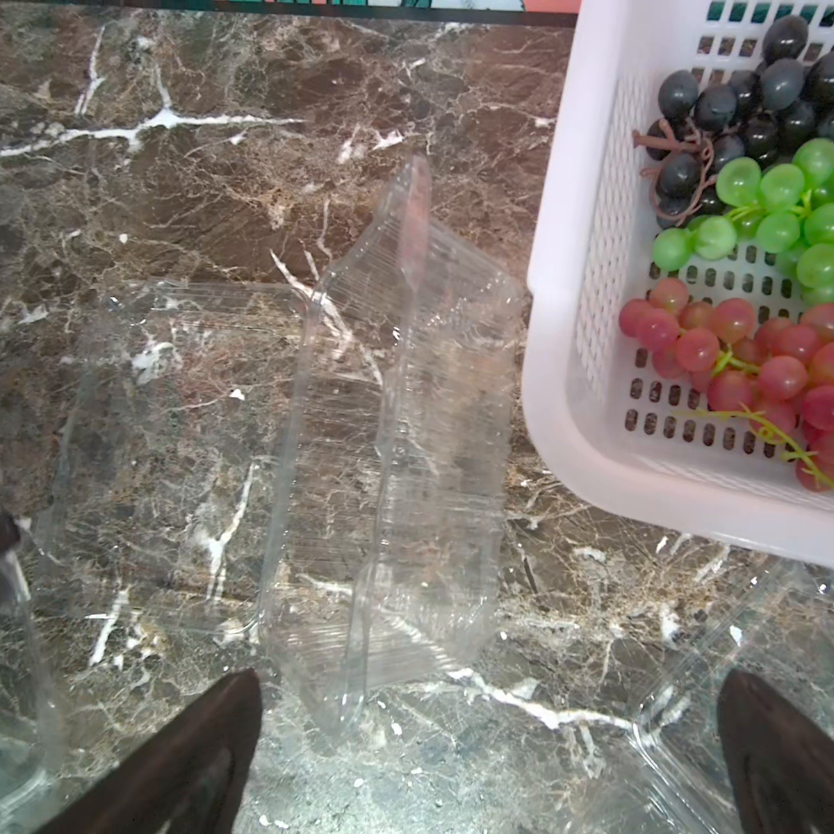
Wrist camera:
1. How far forward is the white basket near column 561, row 362, measured from the fingertips along where the gripper points in millimetres?
The white basket near column 561, row 362: 81 millimetres.
2. What vertical offset, in the gripper frame, lies between the white basket near column 561, row 362 and the gripper's approach axis in millimetres?
39 millimetres up in the tool frame.
3. Left or right of the gripper: the white basket near column 561, row 362?
From what I can see, right.
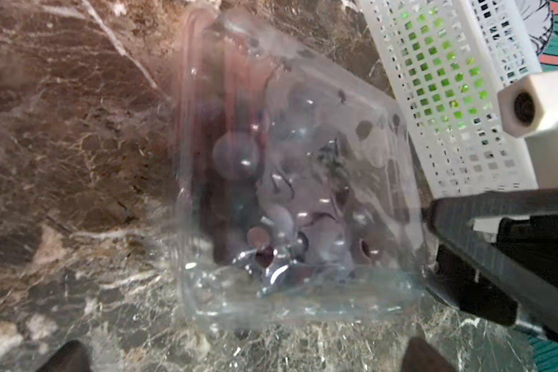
4. How far forward is the white perforated basket near column 451, row 65, measured from the fingertips along where the gripper points in millimetres?
The white perforated basket near column 451, row 65: 279 millimetres.
5. Left or right of the gripper: the white perforated basket near column 451, row 65?
From what I can see, right.
